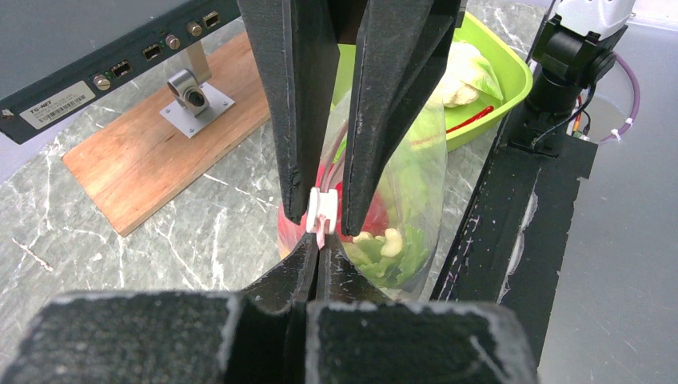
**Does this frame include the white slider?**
yes

